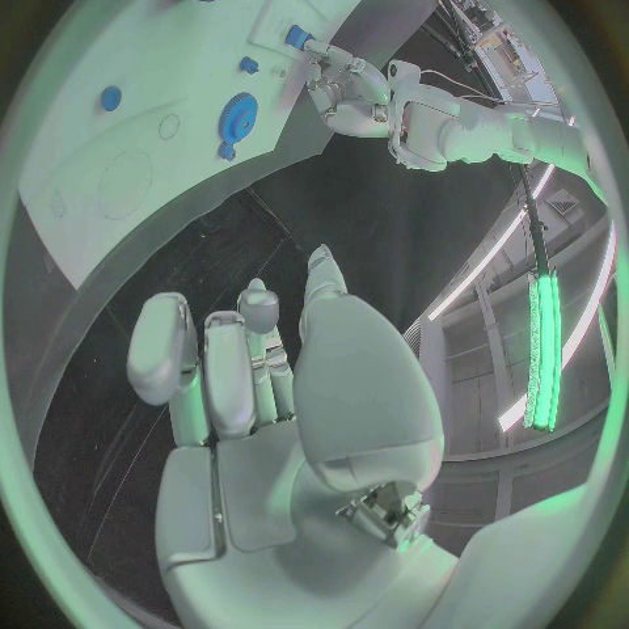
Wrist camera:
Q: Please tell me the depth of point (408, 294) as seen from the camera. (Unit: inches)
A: 42.5 in
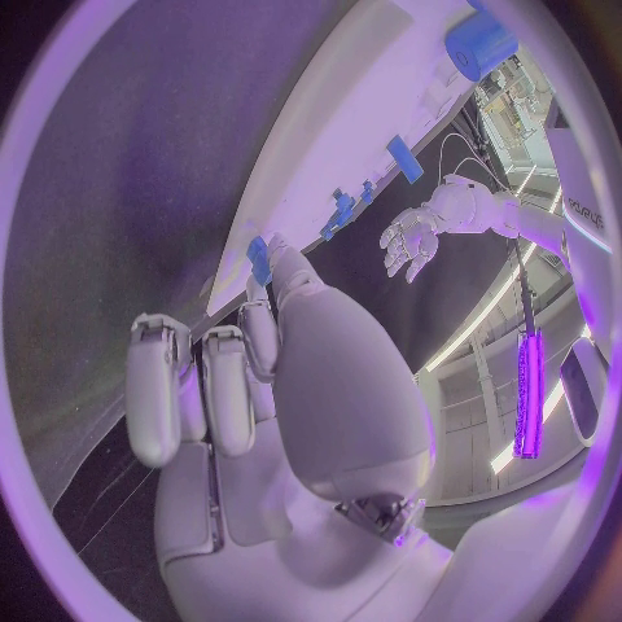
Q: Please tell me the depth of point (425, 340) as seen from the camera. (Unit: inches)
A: 43.8 in
